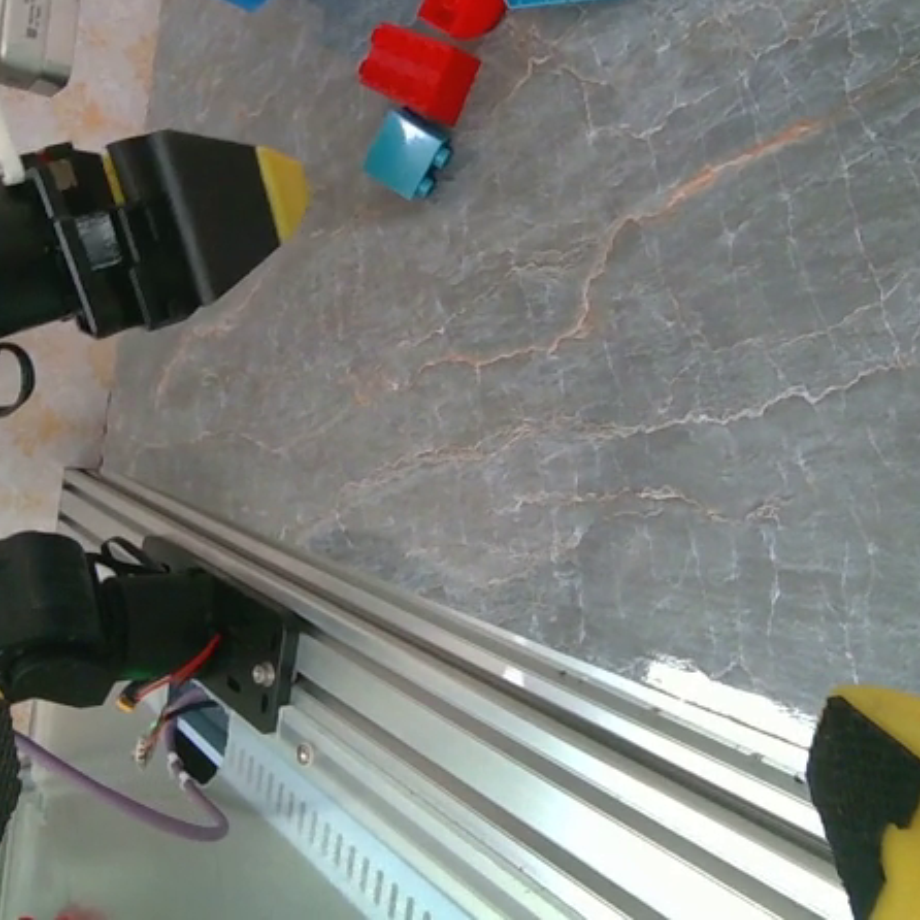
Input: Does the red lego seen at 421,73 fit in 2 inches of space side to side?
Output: yes
